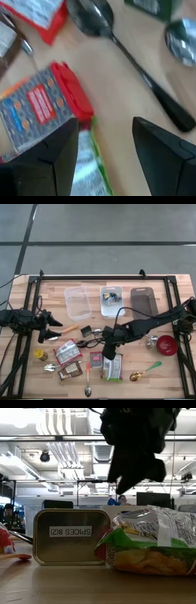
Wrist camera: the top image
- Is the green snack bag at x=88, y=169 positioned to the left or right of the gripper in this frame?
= left
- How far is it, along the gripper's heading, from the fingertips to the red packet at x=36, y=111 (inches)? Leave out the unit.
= 2.5
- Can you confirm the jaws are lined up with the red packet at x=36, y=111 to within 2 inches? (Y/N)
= N
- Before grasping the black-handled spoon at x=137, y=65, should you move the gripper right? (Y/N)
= Y
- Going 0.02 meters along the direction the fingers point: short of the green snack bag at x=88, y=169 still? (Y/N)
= Y
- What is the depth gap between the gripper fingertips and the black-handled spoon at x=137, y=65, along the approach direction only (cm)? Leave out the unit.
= 9.8
